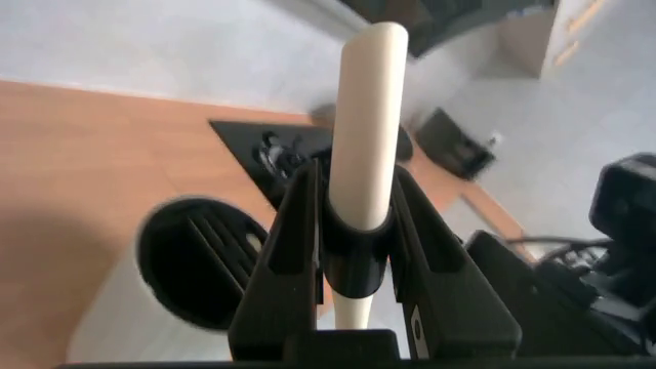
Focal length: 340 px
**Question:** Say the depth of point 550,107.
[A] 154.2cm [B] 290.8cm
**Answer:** [A] 154.2cm

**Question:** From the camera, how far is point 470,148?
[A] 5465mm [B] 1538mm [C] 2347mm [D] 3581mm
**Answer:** [B] 1538mm

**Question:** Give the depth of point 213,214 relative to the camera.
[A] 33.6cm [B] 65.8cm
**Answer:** [A] 33.6cm

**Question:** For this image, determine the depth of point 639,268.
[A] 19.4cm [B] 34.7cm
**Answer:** [A] 19.4cm

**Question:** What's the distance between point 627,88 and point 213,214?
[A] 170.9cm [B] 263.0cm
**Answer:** [A] 170.9cm

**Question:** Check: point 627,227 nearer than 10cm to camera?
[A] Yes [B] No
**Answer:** [B] No

